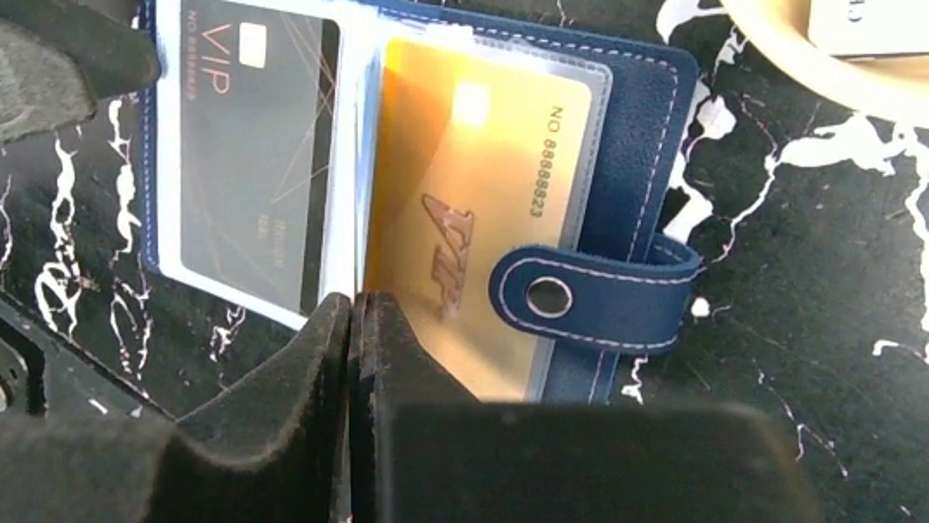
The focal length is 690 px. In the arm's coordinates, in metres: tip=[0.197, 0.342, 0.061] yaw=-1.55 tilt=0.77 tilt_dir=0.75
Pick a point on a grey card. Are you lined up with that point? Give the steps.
Grey card: at (250, 150)
Spot straight below the gripper: (422, 260)
Gap right in the image ≈ -0.057 m
Gap up in the image ≈ 0.021 m
Image right, in the arm's axes = (cos(yaw), sin(yaw)) = (cos(-1.55), sin(-1.55)) = (0.021, -1.000)
Image up, in the arm's axes = (-sin(yaw), cos(yaw)) = (1.000, 0.021)
Move = gap right * image right + gap up * image up = -0.057 * (0.021, -1.000) + 0.021 * (1.000, 0.021) = (0.020, 0.057) m
Target = tip + move = (0.197, 0.342) + (0.020, 0.057) = (0.217, 0.399) m
Length of the move = sqrt(0.020^2 + 0.057^2) = 0.060 m
Lined up (within 0.02 m)? 0.060 >= 0.02, so no
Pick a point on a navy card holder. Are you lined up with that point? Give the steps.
Navy card holder: at (641, 150)
Spot straight below the gripper: (422, 260)
Gap right in the image ≈ 0.048 m
Gap up in the image ≈ 0.032 m
Image right, in the arm's axes = (cos(yaw), sin(yaw)) = (cos(-1.55), sin(-1.55)) = (0.021, -1.000)
Image up, in the arm's axes = (-sin(yaw), cos(yaw)) = (1.000, 0.021)
Move = gap right * image right + gap up * image up = 0.048 * (0.021, -1.000) + 0.032 * (1.000, 0.021) = (0.033, -0.047) m
Target = tip + move = (0.197, 0.342) + (0.033, -0.047) = (0.230, 0.295) m
Length of the move = sqrt(0.033^2 + (-0.047)^2) = 0.057 m
Lined up (within 0.02 m)? 0.057 >= 0.02, so no
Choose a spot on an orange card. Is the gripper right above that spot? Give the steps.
Orange card: at (461, 186)
Spot straight below the gripper: (422, 260)
Gap right in the image ≈ 0.008 m
Gap up in the image ≈ 0.020 m
Image right, in the arm's axes = (cos(yaw), sin(yaw)) = (cos(-1.55), sin(-1.55)) = (0.021, -1.000)
Image up, in the arm's axes = (-sin(yaw), cos(yaw)) = (1.000, 0.021)
Move = gap right * image right + gap up * image up = 0.008 * (0.021, -1.000) + 0.020 * (1.000, 0.021) = (0.020, -0.008) m
Target = tip + move = (0.197, 0.342) + (0.020, -0.008) = (0.217, 0.334) m
Length of the move = sqrt(0.020^2 + (-0.008)^2) = 0.022 m
Lined up (within 0.02 m)? 0.022 >= 0.02, so no
